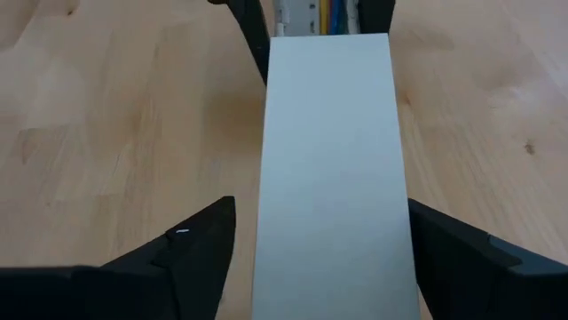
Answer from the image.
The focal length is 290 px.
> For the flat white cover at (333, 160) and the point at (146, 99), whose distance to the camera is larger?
point at (146, 99)
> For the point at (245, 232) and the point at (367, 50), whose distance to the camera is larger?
point at (245, 232)
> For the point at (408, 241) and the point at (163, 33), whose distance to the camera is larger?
point at (163, 33)
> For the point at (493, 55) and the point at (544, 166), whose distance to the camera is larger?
point at (493, 55)
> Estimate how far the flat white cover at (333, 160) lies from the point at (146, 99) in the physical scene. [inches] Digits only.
6.4
